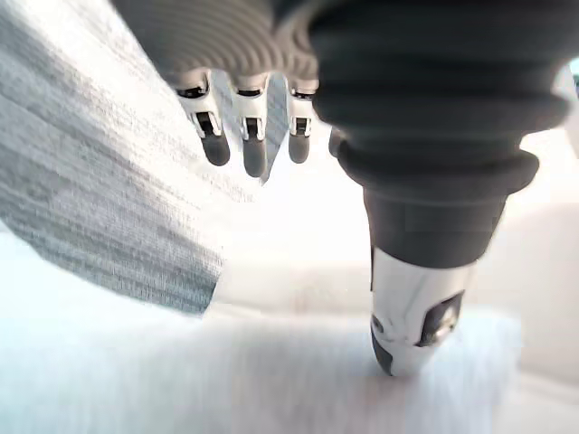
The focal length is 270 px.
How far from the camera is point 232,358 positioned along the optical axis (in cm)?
10.0

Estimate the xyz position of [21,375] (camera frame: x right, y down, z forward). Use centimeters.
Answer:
(-9.2, 5.1, 9.0)

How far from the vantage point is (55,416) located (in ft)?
0.265

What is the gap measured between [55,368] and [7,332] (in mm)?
34

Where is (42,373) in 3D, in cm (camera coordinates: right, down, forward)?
(-8.6, 5.1, 9.1)

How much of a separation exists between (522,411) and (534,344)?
0.092 feet

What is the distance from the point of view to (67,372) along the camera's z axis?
0.093 m

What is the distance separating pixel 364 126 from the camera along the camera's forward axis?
0.177 ft

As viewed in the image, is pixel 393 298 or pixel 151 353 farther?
pixel 151 353

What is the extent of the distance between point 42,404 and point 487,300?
0.173 m

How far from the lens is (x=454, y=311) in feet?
0.243

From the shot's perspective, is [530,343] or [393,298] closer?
[393,298]

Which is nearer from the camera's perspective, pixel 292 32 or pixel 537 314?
pixel 292 32

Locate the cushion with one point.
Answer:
(226, 381)

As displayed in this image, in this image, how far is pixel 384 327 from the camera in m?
0.082

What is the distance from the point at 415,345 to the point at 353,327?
2.1 cm

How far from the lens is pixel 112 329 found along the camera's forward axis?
0.111 metres

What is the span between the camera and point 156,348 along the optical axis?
0.102 meters
